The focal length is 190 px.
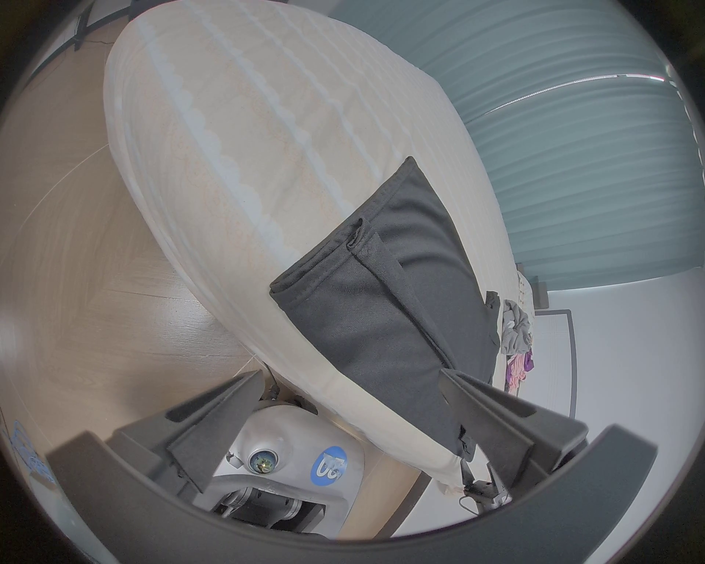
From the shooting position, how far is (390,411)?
0.633ft

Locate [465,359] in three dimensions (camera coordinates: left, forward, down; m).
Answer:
(-0.223, 0.322, 0.150)

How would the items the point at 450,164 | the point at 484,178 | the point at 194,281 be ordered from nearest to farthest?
the point at 194,281, the point at 450,164, the point at 484,178

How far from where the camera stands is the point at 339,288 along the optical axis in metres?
0.159

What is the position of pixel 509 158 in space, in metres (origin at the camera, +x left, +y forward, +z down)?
(-1.173, 0.995, -0.918)

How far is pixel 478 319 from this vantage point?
0.375 m

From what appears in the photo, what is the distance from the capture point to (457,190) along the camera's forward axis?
0.403 meters

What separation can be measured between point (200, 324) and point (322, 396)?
1.400ft

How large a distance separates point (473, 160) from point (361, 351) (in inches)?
39.22

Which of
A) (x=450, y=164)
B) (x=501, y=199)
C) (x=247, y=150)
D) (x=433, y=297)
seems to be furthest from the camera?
(x=501, y=199)

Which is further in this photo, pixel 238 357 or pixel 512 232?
pixel 512 232

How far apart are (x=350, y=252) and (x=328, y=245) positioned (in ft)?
0.074

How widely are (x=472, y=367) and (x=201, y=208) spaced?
0.496 meters

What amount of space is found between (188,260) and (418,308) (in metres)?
0.259

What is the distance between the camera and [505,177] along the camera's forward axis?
3.619ft

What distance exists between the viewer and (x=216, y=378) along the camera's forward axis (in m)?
0.409

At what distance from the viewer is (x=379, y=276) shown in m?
0.188

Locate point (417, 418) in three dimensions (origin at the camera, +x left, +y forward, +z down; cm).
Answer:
(-9.1, 21.9, 18.6)

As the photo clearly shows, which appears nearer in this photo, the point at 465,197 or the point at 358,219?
the point at 358,219

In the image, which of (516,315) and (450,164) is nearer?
(450,164)

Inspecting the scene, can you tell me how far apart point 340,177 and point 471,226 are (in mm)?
414

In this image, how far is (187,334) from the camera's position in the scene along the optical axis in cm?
37.9

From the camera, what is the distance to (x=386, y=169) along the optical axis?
0.734ft
